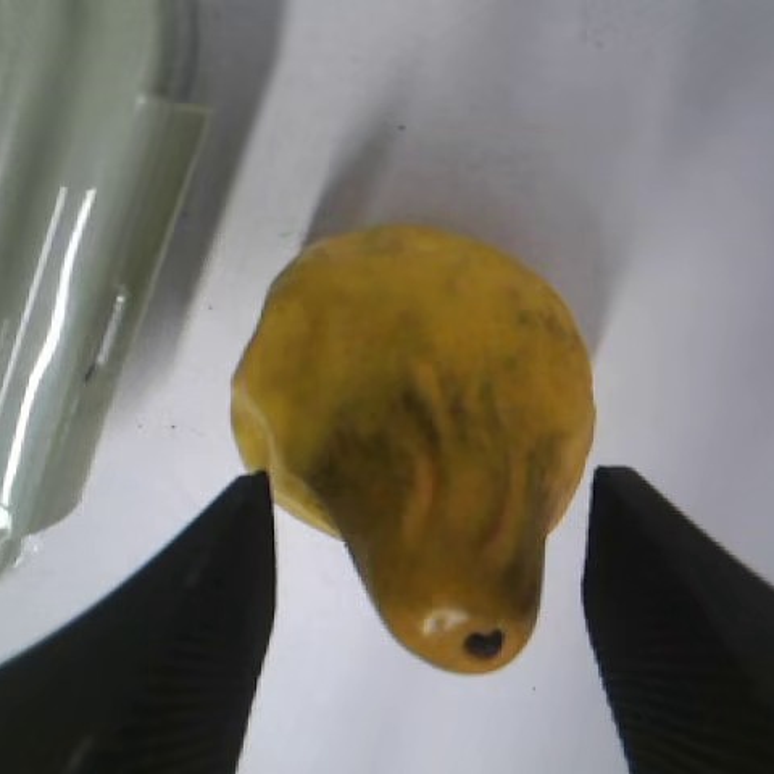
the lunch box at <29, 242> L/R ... Left
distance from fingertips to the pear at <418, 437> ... 1.4 centimeters
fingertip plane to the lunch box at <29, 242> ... 2.4 centimeters
